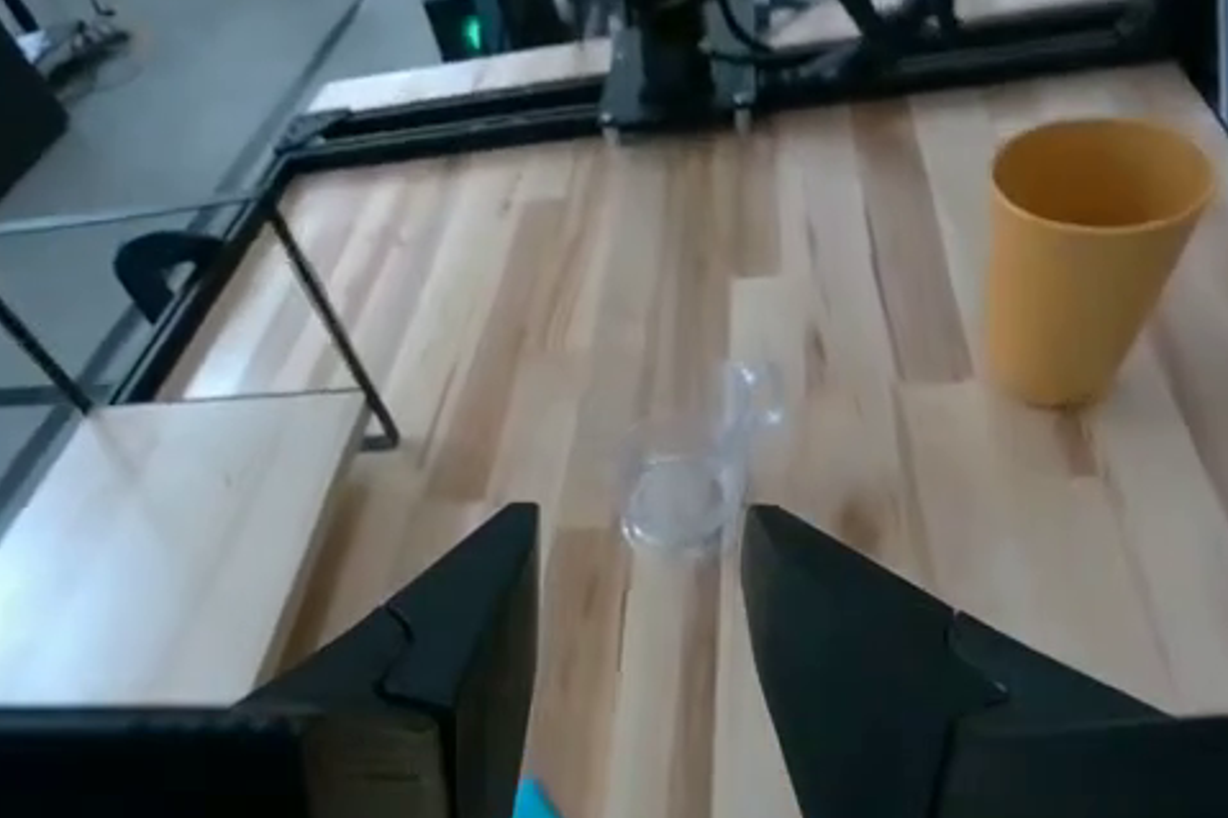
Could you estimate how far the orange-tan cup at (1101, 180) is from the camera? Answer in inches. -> 15.4
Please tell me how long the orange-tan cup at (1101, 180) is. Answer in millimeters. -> 134
